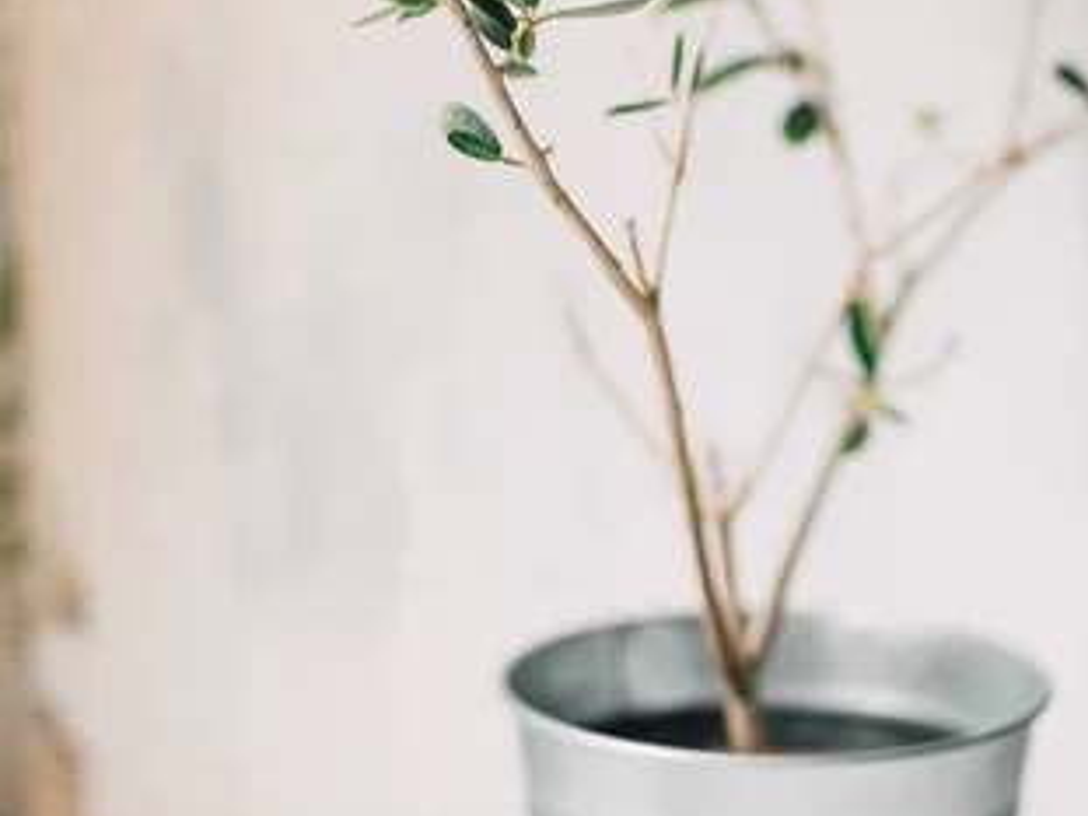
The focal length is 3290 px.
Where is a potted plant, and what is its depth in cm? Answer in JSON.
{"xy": [739, 716], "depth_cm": 80.3}
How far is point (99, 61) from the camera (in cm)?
95.7
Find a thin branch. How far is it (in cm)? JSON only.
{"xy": [603, 257], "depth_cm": 73.5}
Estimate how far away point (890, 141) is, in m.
0.959
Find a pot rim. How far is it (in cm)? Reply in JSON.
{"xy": [785, 761], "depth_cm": 74.9}
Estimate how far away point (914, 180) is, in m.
0.959
